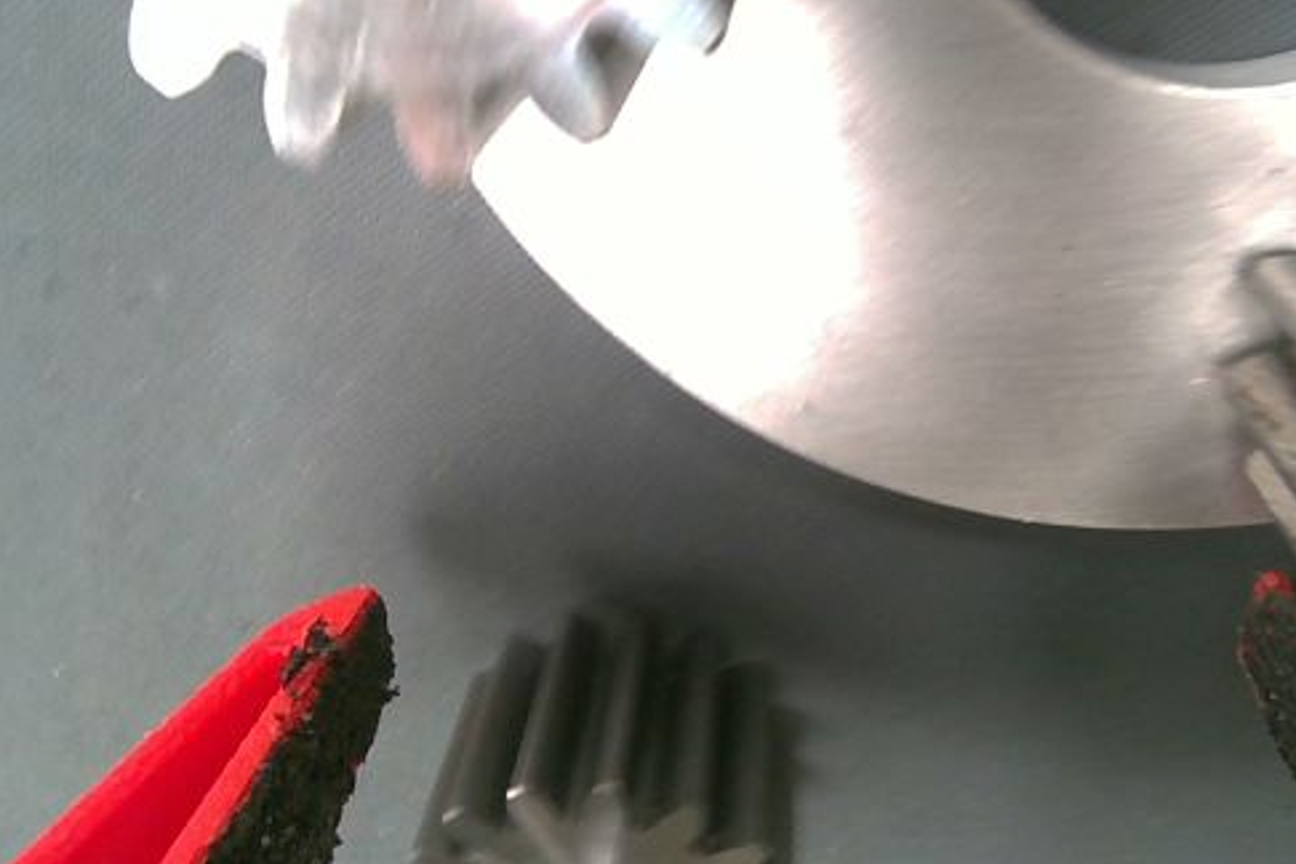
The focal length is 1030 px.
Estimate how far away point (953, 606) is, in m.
0.12
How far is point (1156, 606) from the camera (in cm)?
11.3
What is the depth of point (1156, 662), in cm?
11.8
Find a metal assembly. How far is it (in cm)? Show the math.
Pixel: (604, 844)
Endpoints: (430, 807), (788, 807)
Size in pixels = 788 − 430 = 358 px
Physical size ≈ 3.7 cm
Depth = focal length × physical size ÷ size in pixels = 1030 × 3.7 ÷ 358 = 10.6 cm
